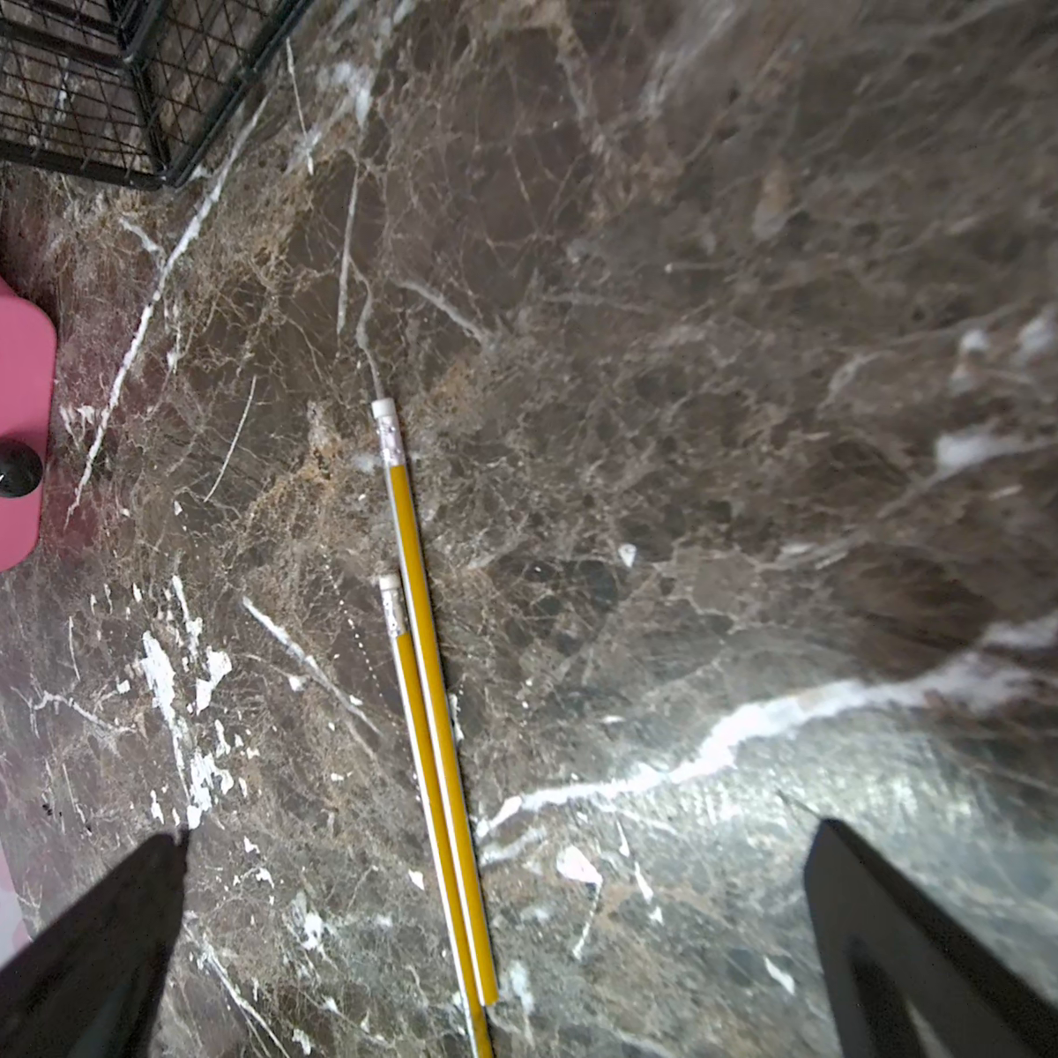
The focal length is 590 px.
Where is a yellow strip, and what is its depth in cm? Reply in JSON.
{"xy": [462, 846], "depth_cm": 19.5}
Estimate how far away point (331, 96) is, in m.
0.18
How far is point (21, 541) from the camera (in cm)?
38.8
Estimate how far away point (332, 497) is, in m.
0.21
